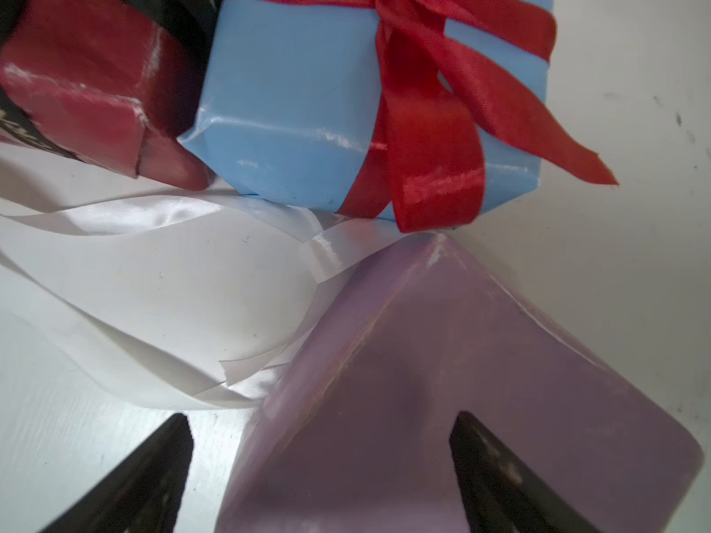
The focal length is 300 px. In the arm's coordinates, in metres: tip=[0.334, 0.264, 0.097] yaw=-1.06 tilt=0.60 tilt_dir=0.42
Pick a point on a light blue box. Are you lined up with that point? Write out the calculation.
Light blue box: at (285, 121)
Spot straight below the gripper: (310, 370)
Gap right in the picture ≈ -0.014 m
Gap up in the picture ≈ 0.100 m
Picture right, in the arm's axes = (cos(yaw), sin(yaw)) = (cos(-1.06), sin(-1.06)) = (0.489, -0.872)
Picture up, in the arm's axes = (-sin(yaw), cos(yaw)) = (0.872, 0.489)
Move = gap right × picture right + gap up × picture up = -0.014 × (0.489, -0.872) + 0.100 × (0.872, 0.489) = (0.080, 0.061) m
Goal = tip + move = (0.334, 0.264) + (0.080, 0.061) = (0.414, 0.325) m
Distance to move = √(0.080² + 0.061²) = 0.101 m
Lined up (within 0.02 m)? 0.101 ≥ 0.02, so no
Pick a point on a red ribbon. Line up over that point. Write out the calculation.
Red ribbon: at (424, 163)
Spot straight below the gripper: (310, 370)
Gap right in the picture ≈ 0.030 m
Gap up in the picture ≈ 0.077 m
Picture right, in the arm's axes = (cos(yaw), sin(yaw)) = (cos(-1.06), sin(-1.06)) = (0.489, -0.872)
Picture up, in the arm's axes = (-sin(yaw), cos(yaw)) = (0.872, 0.489)
Move = gap right × picture right + gap up × picture up = 0.030 × (0.489, -0.872) + 0.077 × (0.872, 0.489) = (0.082, 0.011) m
Goal = tip + move = (0.334, 0.264) + (0.082, 0.011) = (0.416, 0.275) m
Distance to move = √(0.082² + 0.011²) = 0.083 m
Lined up already (within 0.02 m)? 0.083 ≥ 0.02, so no
